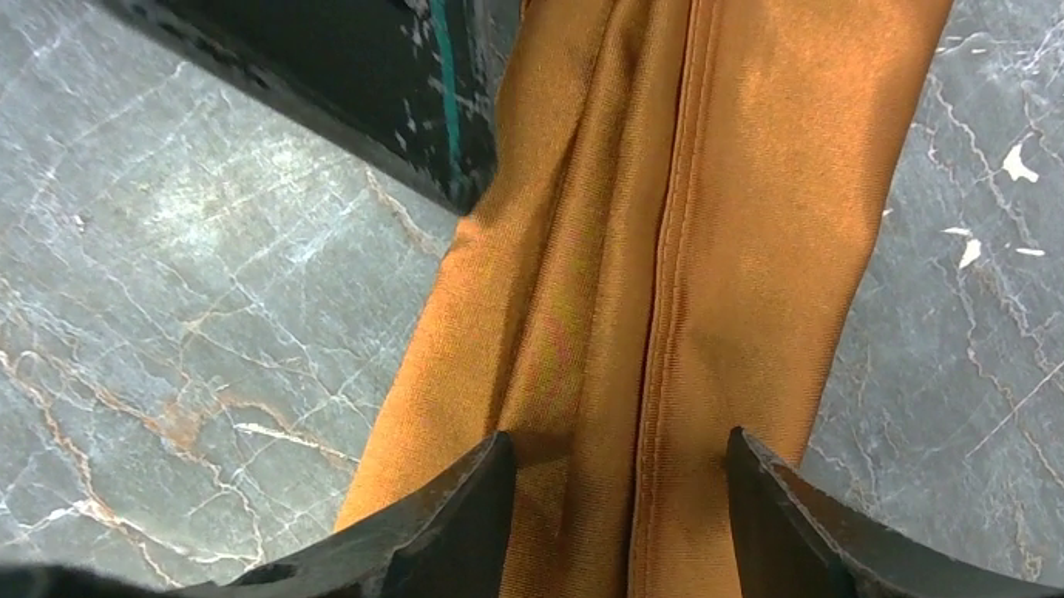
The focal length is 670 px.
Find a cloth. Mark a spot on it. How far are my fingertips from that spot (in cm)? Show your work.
Where the fingertips would meet: pixel (619, 448), depth ≈ 15.0 cm
Cloth: pixel (655, 263), depth ≈ 15.3 cm
Ahead = object depth − fingertip depth = 15.3 − 15.0 = 0.3 cm
Right of the fingertips ≈ 0.8 cm
Down from the fingertips ≈ -4.2 cm
Distance = √(ahead² + right² + down²) = √(0.3² + 0.8² + (-4.2)²) = 4.3 cm
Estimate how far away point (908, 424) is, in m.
0.179
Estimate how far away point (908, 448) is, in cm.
18.0
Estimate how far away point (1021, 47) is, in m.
0.167
